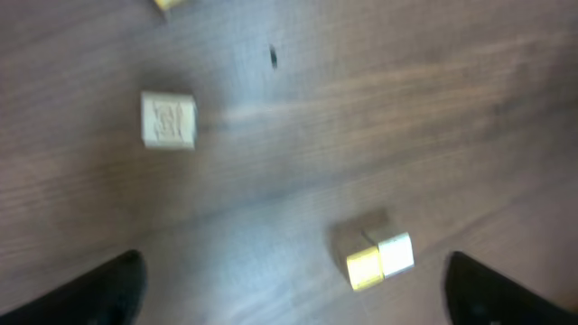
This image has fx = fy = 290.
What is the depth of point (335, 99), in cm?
24.0
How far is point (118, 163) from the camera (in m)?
0.21
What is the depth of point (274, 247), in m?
0.26
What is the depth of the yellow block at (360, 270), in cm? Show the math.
Real size ≈ 2.9 cm
Opposite edges: (349, 274), (380, 263)
Size in the image = sqrt((380 - 349)^2 + (274 - 263)^2) = 33 px
Depth = focal length * real size / size in the image = 290 * 2.9 / 33 = 25.5 cm
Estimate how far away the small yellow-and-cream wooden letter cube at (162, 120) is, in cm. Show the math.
Real size ≈ 3.1 cm
Opposite edges: (142, 120), (195, 120)
Size in the image = 195 - 142 = 53 px
Depth = focal length * real size / size in the image = 290 * 3.1 / 53 = 17.0 cm
